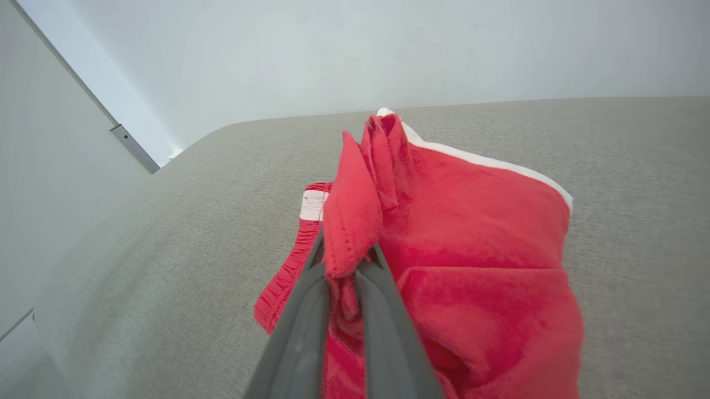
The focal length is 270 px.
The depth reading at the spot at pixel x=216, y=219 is 32.9 cm.
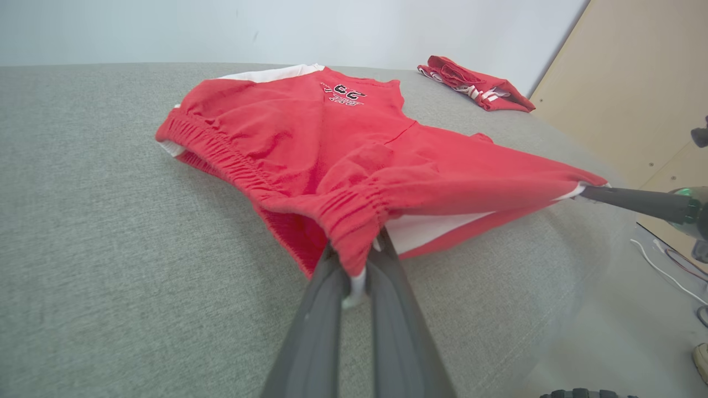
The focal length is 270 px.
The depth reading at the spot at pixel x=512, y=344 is 17.8 cm.
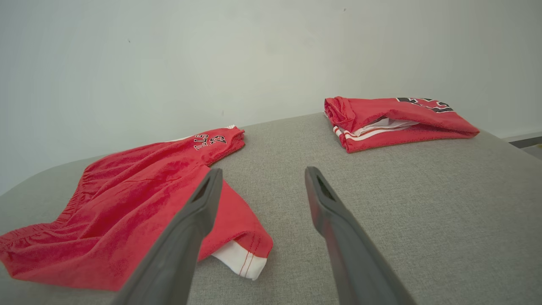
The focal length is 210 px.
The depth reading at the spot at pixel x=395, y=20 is 52.9 cm.
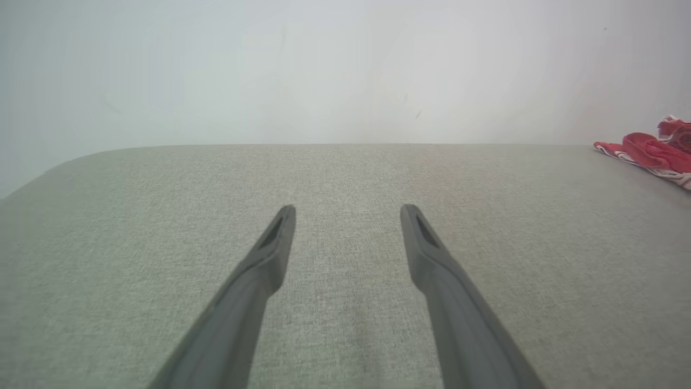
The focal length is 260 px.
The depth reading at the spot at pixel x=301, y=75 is 48.0 cm.
